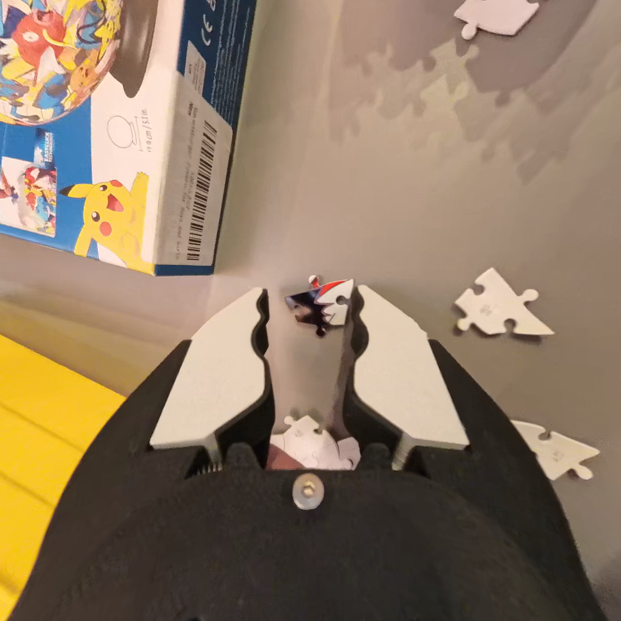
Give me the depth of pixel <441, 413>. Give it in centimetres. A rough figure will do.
7cm

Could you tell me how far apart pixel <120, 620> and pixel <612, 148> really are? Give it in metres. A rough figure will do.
0.21m

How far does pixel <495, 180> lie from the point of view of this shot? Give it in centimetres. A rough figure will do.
12cm

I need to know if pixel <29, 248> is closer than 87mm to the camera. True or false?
false

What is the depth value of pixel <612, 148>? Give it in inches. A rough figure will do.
4in

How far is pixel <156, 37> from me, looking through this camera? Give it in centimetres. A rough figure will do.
10cm

